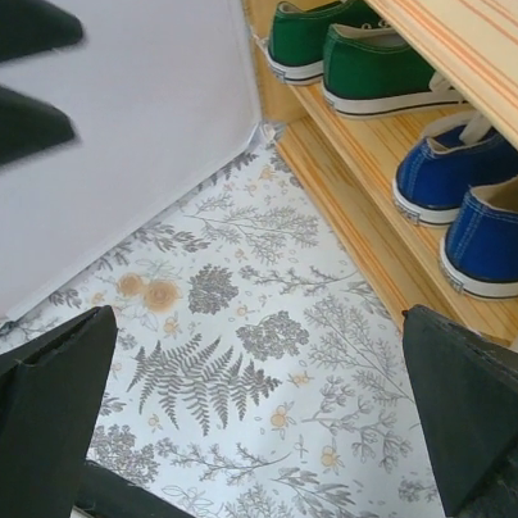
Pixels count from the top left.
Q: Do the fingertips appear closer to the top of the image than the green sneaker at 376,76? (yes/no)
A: No.
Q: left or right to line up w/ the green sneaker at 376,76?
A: right
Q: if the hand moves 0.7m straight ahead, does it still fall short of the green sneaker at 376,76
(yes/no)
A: No.
